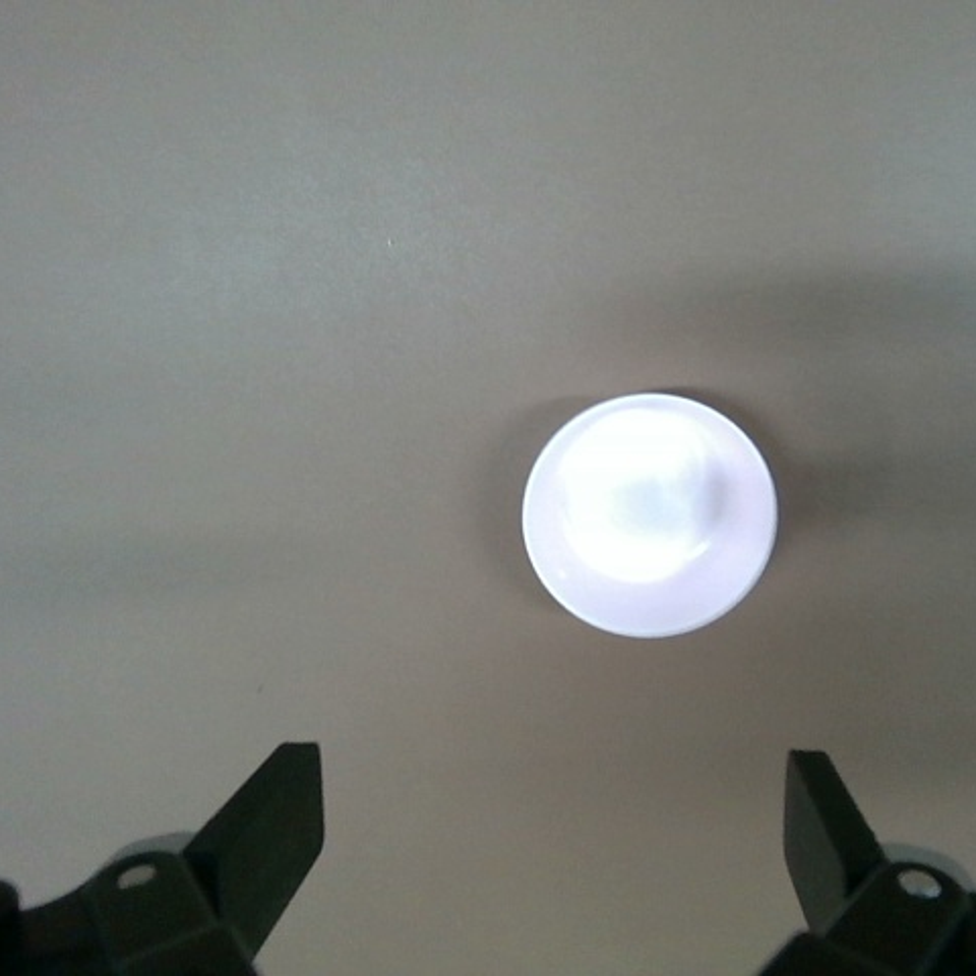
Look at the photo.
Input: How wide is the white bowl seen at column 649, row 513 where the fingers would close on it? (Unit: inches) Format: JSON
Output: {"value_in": 4.7}
